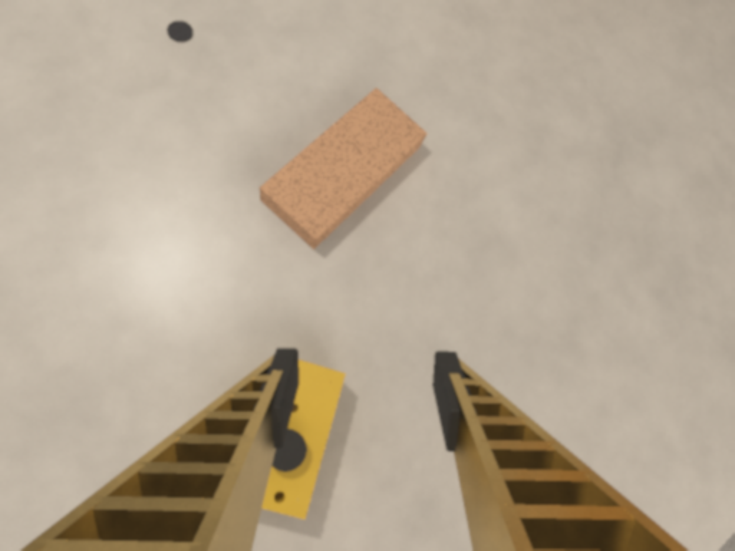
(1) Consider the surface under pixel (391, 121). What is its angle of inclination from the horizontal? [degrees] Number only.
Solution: 0
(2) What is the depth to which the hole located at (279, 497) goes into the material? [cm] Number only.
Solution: 1.3
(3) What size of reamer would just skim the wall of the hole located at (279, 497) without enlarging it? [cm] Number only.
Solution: 0.7
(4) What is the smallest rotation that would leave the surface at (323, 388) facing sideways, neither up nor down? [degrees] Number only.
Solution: 90
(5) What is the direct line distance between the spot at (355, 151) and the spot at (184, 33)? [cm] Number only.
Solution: 18.6
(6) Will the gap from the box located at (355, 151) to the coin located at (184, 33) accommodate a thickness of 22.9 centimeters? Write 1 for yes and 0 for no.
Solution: 0
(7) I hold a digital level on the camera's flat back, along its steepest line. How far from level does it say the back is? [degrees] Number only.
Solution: 20
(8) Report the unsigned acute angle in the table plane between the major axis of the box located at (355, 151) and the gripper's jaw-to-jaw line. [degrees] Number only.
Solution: 50
